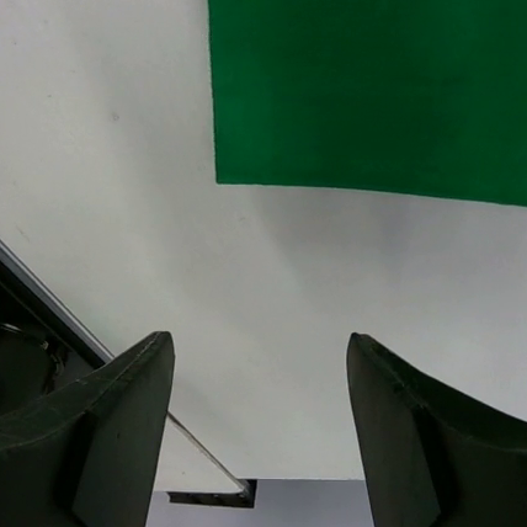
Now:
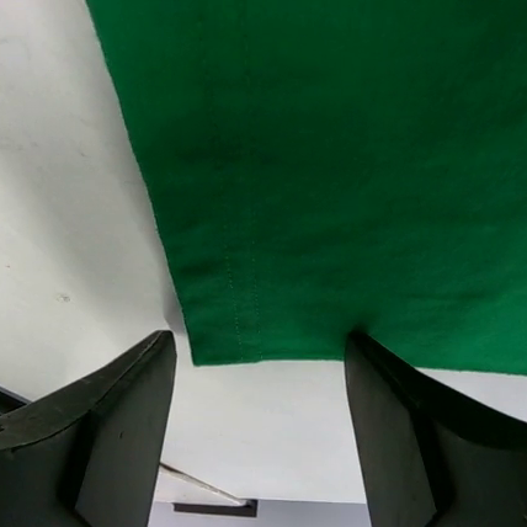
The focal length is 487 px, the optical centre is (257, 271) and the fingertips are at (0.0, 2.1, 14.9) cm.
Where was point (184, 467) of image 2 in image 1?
[188, 425]
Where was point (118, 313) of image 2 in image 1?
[158, 137]
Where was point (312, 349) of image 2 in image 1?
[326, 170]
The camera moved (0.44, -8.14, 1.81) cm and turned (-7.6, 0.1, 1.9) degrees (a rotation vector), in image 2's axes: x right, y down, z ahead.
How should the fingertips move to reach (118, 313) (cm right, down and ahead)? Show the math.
In image 1: (158, 137)
Lens distortion: small
Corrected for the turn = (158, 137) rotated by (7.6, -0.1, -1.9) degrees = (147, 68)
Shift in y = 68 - 313 = -245 px
Pixels from centre = 68 - 271 = -203 px
Depth = (focal length * move down - pixels from centre * move ahead) / shift = (487 * (-8.14) - (-203) * 1.81) / (-245) = (-3964.18 - (-367.43)) / (-245) = -3596.75 / (-245) = 14.7 cm
Right of the camera = (x - centre x) * depth / focal length = (118 - 257) * 14.7 / 487 = -4.2 cm
Down from the camera = (y - centre y) * depth / focal length = (313 - 271) * 14.7 / 487 = 1.3 cm
Offset = (right, down, depth) - fingertips = (-4.2, 1.3, 14.7) - (0.0, 2.1, 14.9) = (-4.2, -0.8, -0.2) cm
Between the fingers? maybe
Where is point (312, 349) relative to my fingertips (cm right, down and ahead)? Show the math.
In image 1: (326, 170)
Lens distortion: small
Corrected for the turn = (326, 170) rotated by (7.6, -0.1, -1.9) degrees = (323, 98)
Shift in y = 98 - 349 = -251 px
Pixels from centre = 98 - 271 = -173 px
Depth = (focal length * move down - pixels from centre * move ahead) / shift = (487 * (-8.14) - (-173) * 1.81) / (-251) = (-3964.18 - (-313.13)) / (-251) = -3651.05 / (-251) = 14.5 cm
Right of the camera = (x - centre x) * depth / focal length = (312 - 257) * 14.5 / 487 = 1.6 cm
Down from the camera = (y - centre y) * depth / focal length = (349 - 271) * 14.5 / 487 = 2.3 cm
Offset = (right, down, depth) - fingertips = (1.6, 2.3, 14.5) - (0.0, 2.1, 14.9) = (1.6, 0.2, -0.4) cm
Between the fingers? yes
